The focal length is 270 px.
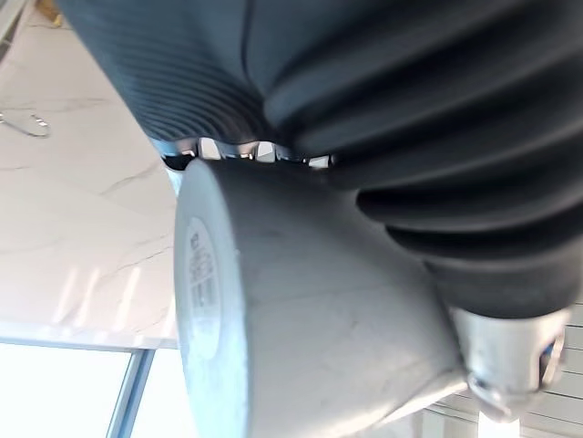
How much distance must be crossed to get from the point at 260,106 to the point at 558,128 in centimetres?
6.1

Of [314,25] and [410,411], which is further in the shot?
[410,411]

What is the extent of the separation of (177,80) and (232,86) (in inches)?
0.52

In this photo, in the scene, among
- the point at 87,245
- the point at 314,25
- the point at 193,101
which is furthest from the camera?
the point at 87,245

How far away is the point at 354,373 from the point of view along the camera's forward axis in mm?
62

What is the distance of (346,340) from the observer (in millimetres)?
62

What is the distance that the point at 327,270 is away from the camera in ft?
0.211

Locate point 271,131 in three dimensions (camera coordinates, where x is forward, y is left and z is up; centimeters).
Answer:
(7.8, 0.8, 2.7)

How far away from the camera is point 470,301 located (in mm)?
65

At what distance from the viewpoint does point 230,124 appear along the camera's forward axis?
78mm

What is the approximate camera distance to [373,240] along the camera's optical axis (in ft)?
0.238

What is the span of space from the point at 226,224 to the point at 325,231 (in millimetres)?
24

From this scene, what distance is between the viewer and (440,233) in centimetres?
6.2

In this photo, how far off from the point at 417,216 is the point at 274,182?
3.8 cm

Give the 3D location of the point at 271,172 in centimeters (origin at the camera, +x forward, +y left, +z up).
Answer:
(8.0, 0.8, 1.6)

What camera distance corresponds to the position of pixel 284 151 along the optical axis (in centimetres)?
8.2

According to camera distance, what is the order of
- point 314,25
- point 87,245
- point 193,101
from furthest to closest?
point 87,245 > point 193,101 > point 314,25

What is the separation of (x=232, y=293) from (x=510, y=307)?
0.203ft

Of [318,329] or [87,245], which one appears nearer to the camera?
[318,329]

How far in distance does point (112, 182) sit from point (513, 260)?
3.273 ft

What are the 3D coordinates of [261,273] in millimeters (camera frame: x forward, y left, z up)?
(61, 8, -10)

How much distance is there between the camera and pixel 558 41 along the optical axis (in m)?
0.041
